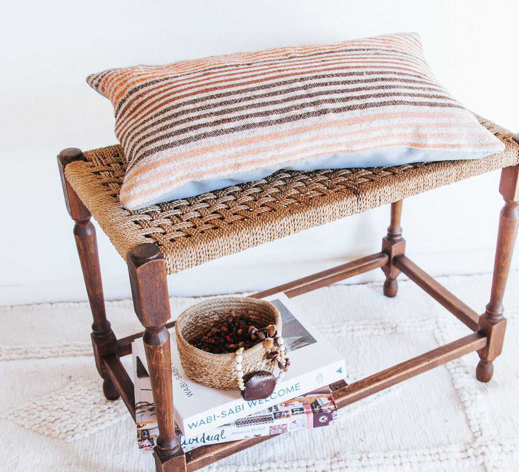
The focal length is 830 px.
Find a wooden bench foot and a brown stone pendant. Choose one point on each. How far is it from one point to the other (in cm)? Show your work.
Wooden bench foot: at (91, 272), depth ≈ 124.6 cm
Brown stone pendant: at (258, 386), depth ≈ 111.8 cm
Offset across the image ≈ 29.2 cm
Depth offset = 124.6 - 111.8 = 12.8 cm
Straight-line distance = √(offset across the image² + depth offset²) = √(29.2² + 12.8²) = 31.9 cm
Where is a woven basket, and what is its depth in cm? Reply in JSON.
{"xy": [212, 319], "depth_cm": 122.0}
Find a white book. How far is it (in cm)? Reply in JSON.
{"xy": [230, 402], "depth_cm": 111.7}
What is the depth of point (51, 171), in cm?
148.1
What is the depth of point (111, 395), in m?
1.36
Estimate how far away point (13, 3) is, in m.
1.32
